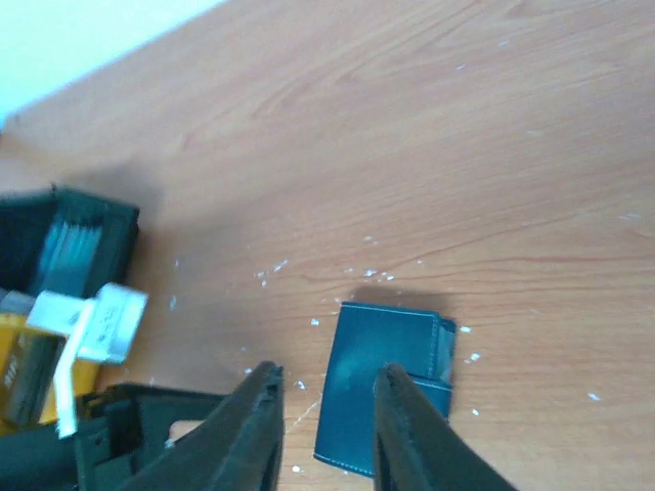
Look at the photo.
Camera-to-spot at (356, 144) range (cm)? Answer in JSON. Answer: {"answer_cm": 34.1}
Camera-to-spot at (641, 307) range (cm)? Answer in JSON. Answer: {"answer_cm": 22.2}
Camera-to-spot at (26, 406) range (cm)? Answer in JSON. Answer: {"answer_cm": 35.6}
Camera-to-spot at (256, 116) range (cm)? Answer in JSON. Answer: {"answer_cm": 40.5}
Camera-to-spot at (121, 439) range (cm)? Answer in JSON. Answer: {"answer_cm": 20.1}
